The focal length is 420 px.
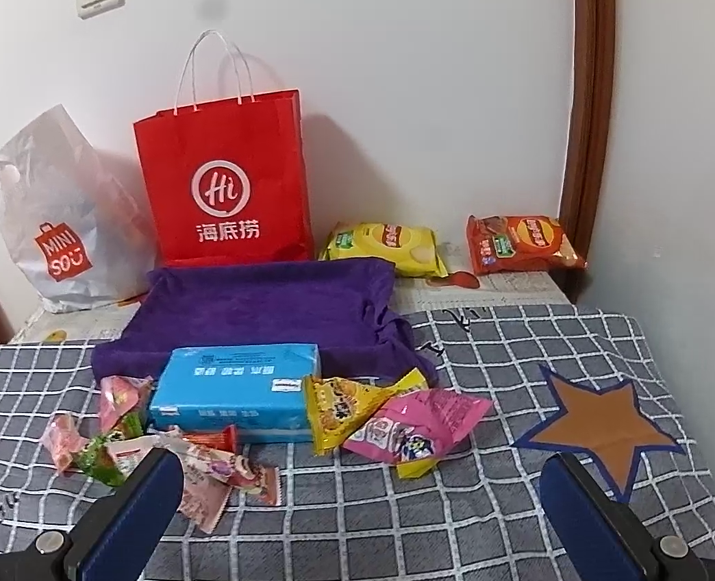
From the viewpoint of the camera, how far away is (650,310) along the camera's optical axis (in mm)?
516

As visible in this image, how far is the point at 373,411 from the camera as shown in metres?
0.362

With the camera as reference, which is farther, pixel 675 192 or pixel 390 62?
pixel 390 62

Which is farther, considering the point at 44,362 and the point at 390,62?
the point at 390,62

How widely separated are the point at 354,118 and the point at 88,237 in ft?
1.462

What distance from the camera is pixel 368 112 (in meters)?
0.628

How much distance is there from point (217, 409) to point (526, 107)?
25.52 inches

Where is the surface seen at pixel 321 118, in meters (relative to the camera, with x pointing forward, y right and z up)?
(0.629, -0.057, 0.273)

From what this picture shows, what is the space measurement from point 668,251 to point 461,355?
1.124 ft

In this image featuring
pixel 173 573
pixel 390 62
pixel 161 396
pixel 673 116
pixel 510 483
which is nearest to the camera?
pixel 173 573

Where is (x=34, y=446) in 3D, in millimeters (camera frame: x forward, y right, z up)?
(351, -371, -165)

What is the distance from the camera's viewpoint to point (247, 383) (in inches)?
14.42

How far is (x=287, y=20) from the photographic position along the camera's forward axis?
542 millimetres

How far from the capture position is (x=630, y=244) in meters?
0.564

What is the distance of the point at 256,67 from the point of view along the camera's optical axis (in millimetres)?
577

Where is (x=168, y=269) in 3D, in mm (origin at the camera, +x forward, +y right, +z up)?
(606, -292, 37)

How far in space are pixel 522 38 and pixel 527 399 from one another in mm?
563

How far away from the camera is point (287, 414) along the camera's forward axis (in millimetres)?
350

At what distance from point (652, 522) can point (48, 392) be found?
2.262ft

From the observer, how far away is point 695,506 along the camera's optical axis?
268mm

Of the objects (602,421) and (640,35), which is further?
(640,35)

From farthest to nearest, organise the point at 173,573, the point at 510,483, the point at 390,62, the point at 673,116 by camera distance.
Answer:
the point at 390,62 → the point at 673,116 → the point at 510,483 → the point at 173,573

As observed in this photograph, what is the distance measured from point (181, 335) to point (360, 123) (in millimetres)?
416
